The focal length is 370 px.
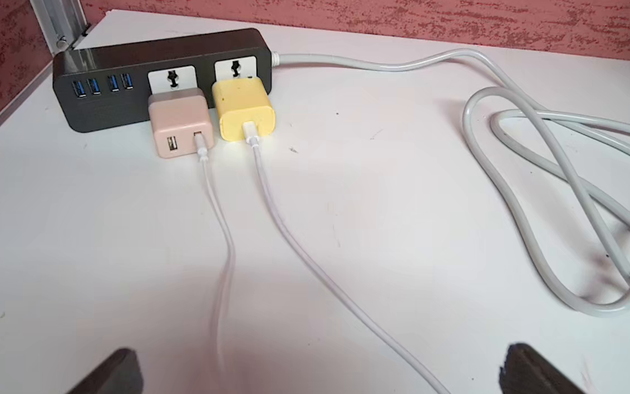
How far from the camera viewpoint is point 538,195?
0.279m

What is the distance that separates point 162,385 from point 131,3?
0.391 metres

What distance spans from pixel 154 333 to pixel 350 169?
159mm

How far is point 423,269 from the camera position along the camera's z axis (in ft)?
0.768

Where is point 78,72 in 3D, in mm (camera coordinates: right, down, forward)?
(-162, -81, 253)

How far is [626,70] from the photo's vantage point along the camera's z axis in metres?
0.416

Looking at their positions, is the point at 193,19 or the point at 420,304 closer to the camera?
the point at 420,304

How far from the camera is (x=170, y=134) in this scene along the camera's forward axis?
26.0 centimetres

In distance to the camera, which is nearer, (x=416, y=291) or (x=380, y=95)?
(x=416, y=291)

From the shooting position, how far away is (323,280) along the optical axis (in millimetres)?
224

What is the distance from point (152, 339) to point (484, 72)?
1.235ft

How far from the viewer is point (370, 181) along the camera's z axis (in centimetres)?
27.6

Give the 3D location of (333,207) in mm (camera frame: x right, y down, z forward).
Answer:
(13, 6, 258)

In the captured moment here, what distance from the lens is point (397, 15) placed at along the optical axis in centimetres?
40.6

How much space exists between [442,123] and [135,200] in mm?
251

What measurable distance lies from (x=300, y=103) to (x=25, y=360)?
238 millimetres

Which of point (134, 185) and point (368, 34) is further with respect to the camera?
point (368, 34)

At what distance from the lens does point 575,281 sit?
0.236m

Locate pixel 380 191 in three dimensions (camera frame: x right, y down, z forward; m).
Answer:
(0.048, -0.005, 0.271)

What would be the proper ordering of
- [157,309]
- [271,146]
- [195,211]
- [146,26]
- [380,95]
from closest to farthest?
[157,309] → [195,211] → [271,146] → [380,95] → [146,26]

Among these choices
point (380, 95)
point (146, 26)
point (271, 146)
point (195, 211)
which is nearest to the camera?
point (195, 211)

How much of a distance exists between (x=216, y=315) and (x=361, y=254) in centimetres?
9.0

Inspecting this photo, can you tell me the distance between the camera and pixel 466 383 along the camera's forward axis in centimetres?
19.6
